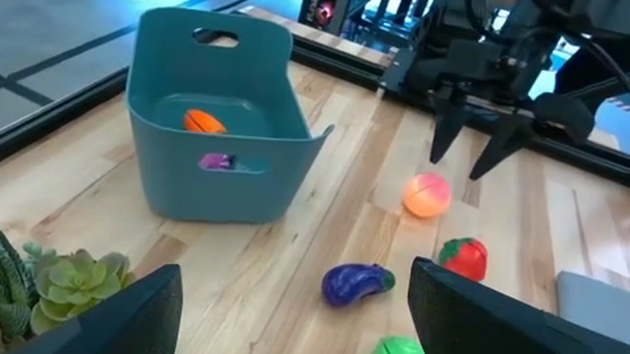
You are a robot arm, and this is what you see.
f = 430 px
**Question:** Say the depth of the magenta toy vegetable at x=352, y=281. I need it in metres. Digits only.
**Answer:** 0.374

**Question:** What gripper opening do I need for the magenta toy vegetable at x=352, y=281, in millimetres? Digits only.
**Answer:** 31

